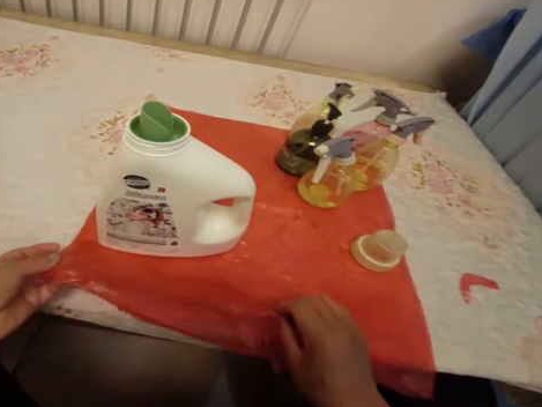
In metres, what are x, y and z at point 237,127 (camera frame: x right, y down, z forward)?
(-0.066, -0.202, 0.746)

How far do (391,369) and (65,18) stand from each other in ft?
4.104

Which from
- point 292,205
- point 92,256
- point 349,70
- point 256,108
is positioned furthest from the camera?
point 349,70

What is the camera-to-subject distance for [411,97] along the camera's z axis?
3.515 ft

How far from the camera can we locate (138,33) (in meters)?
0.982

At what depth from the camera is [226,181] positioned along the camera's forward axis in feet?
1.292

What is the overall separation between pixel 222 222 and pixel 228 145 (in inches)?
10.63

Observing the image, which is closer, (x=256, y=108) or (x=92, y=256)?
(x=92, y=256)

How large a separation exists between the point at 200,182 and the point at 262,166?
0.331 metres

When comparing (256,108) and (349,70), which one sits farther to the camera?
(349,70)

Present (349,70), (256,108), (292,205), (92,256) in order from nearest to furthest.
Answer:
1. (92,256)
2. (292,205)
3. (256,108)
4. (349,70)

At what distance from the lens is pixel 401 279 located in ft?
2.024

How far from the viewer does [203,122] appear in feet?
2.397

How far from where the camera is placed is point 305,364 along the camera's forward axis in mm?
401

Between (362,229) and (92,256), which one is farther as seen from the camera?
(362,229)

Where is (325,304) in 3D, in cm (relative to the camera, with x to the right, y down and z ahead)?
(4.9, 12.5, 43.3)

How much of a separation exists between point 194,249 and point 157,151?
231 mm

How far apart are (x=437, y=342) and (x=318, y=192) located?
0.282 metres

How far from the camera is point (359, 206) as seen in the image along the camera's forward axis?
0.705 m

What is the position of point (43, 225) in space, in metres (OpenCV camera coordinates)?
(-0.307, 0.043, 0.492)

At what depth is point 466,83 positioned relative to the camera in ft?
3.862

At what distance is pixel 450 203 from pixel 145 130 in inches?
25.37

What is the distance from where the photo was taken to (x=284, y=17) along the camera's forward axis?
37.40 inches
